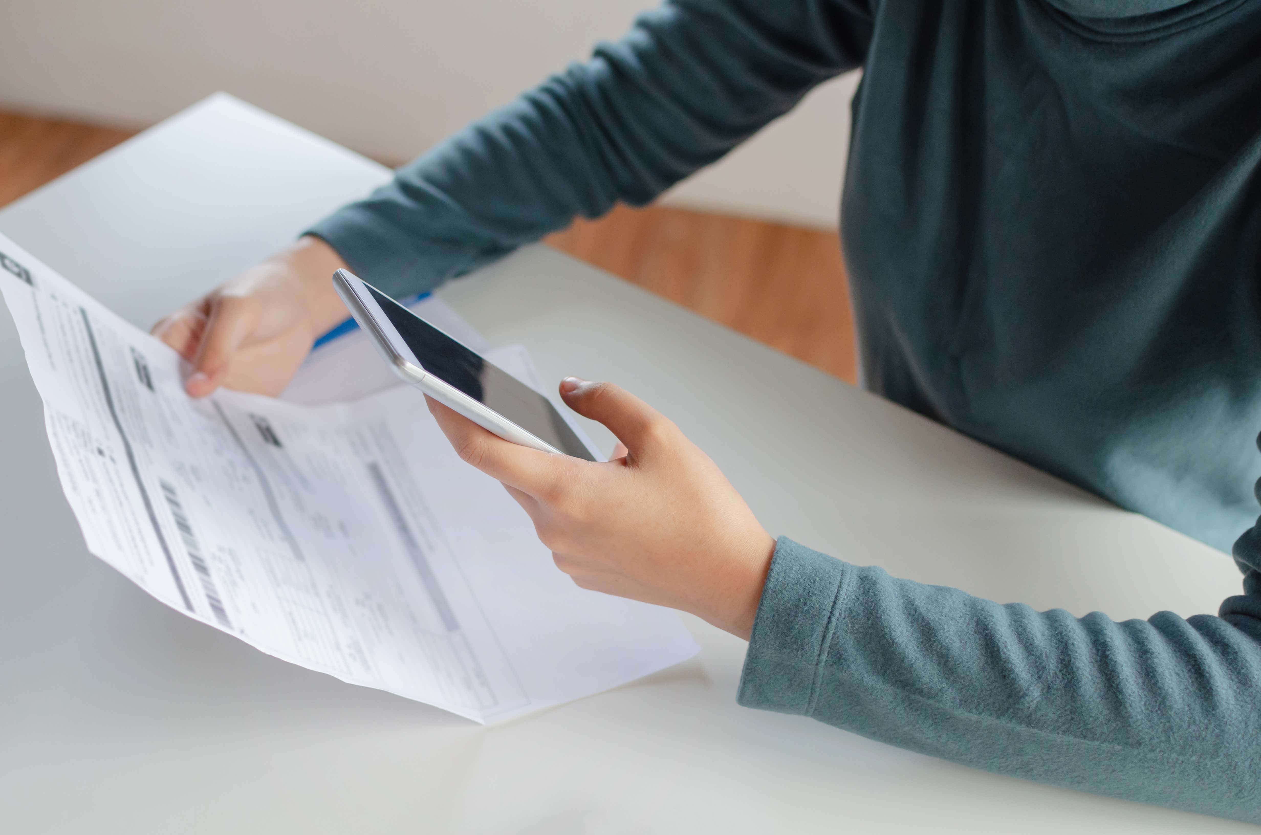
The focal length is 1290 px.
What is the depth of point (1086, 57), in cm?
65.0
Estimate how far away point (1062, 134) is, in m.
0.694
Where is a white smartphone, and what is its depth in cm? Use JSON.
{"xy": [457, 373], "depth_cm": 54.8}
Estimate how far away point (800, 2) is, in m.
0.789
